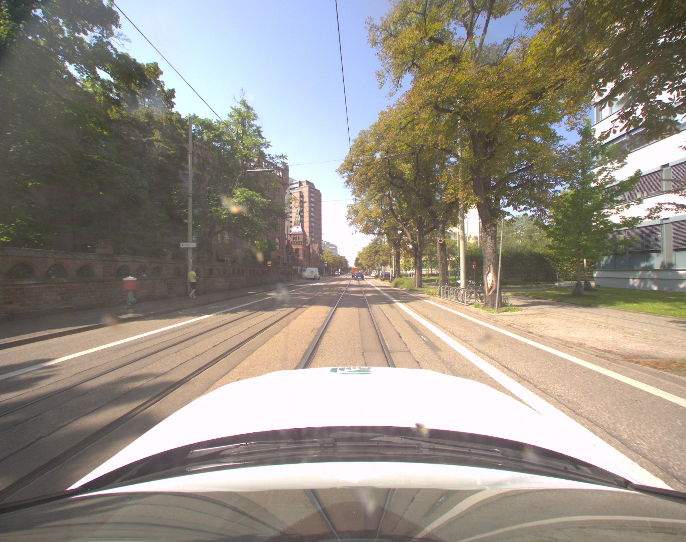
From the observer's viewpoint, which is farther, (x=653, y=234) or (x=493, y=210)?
(x=653, y=234)

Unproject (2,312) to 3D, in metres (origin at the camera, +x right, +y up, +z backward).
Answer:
(-10.10, -1.26, -7.51)

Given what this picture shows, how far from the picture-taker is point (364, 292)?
19035mm

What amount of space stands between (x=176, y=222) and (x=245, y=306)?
16131 mm

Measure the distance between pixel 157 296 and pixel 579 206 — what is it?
22286 mm

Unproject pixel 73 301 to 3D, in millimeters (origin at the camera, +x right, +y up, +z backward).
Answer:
(-10175, -1168, -9520)

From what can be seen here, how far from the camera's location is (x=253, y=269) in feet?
86.3

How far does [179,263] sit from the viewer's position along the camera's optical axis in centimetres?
1530

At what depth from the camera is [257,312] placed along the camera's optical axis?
9.75 meters

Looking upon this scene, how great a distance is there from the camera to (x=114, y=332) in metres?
7.05

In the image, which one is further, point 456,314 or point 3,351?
point 456,314

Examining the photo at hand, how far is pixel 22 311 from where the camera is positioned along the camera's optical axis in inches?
315

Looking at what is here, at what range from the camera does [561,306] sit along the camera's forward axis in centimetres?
1018

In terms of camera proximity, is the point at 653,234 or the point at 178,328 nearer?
the point at 178,328

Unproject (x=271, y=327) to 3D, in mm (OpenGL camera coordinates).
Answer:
(-2076, -1565, -6971)

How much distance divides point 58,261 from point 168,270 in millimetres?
5386

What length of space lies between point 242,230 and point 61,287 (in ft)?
50.2

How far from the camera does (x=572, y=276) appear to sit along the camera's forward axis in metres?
24.0

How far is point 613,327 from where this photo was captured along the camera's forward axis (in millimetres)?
6611

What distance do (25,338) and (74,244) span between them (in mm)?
27243

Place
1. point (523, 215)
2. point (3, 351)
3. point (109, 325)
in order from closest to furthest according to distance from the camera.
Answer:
point (3, 351) < point (109, 325) < point (523, 215)

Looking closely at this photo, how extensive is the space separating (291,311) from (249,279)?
16.8 metres

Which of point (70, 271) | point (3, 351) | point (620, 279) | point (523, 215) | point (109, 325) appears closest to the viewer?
point (3, 351)
